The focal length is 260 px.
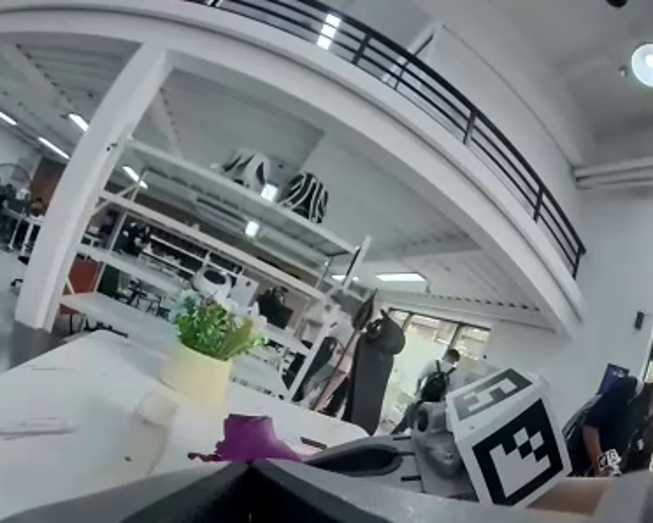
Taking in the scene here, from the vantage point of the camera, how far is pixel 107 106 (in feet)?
4.632

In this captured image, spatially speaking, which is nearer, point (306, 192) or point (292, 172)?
point (306, 192)

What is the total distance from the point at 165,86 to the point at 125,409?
343.9 cm

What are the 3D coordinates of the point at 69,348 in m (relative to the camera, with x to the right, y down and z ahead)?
(-0.408, 0.122, 0.278)

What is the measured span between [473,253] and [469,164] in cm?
108.8

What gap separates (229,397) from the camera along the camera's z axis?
0.429 metres

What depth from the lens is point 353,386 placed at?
1021 mm

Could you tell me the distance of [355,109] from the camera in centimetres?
199.4

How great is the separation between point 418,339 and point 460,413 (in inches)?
195.40

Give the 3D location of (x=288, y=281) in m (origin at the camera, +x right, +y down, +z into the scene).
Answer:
(-0.255, 0.135, 1.822)

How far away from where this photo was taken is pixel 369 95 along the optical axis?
1.977m

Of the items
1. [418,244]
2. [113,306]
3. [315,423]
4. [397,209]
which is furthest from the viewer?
[418,244]

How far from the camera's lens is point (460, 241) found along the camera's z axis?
3130mm

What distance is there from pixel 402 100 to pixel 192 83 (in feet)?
6.504

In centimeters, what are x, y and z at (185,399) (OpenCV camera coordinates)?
(-21.9, 21.7, 33.9)

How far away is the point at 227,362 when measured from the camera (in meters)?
0.411

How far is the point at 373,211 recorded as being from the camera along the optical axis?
3.520m

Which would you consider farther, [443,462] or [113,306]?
[113,306]

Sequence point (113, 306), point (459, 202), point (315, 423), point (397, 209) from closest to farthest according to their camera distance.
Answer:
point (315, 423) < point (113, 306) < point (459, 202) < point (397, 209)

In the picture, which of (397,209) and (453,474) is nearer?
(453,474)

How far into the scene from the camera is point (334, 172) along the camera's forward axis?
3043mm

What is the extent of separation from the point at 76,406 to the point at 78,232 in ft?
6.386

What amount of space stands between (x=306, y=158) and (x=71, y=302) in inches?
101.82
